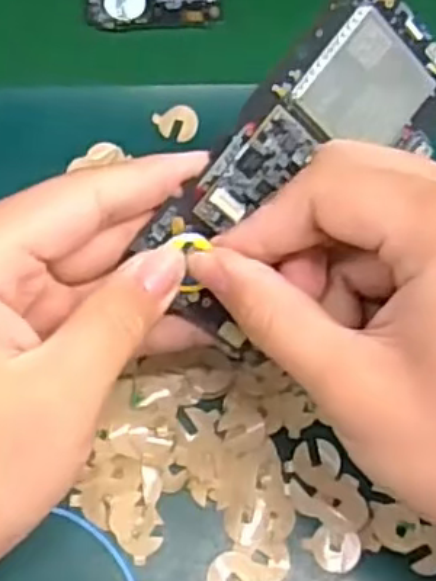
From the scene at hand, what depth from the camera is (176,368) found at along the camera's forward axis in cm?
33.0

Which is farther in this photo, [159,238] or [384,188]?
[159,238]

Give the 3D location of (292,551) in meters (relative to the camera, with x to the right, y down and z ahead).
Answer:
(0.027, 0.095, 0.310)

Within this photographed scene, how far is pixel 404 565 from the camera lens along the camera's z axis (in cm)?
30.9

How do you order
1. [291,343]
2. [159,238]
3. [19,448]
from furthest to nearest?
[159,238] > [291,343] > [19,448]

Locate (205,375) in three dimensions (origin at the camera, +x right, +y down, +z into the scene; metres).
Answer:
(-0.005, 0.033, 0.329)

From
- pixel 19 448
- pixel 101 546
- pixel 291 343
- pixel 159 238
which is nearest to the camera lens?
pixel 19 448

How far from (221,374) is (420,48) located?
140 millimetres

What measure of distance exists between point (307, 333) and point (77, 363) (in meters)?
0.066

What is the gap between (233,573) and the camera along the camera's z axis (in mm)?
304

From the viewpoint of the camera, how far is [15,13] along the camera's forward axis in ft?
1.320

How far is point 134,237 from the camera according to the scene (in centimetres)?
26.7

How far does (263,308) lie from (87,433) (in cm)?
6.3

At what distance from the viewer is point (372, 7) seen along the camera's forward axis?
270 millimetres

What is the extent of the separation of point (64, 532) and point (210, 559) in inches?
2.12

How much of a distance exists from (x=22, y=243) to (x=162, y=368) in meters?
0.114

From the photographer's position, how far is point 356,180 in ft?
0.765

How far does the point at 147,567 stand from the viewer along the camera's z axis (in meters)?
0.304

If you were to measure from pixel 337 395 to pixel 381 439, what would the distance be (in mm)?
16

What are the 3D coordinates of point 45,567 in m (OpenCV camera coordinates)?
(-0.062, 0.100, 0.301)

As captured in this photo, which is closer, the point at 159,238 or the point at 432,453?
the point at 432,453

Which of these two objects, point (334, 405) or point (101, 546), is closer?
point (334, 405)

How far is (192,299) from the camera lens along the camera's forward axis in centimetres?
28.1
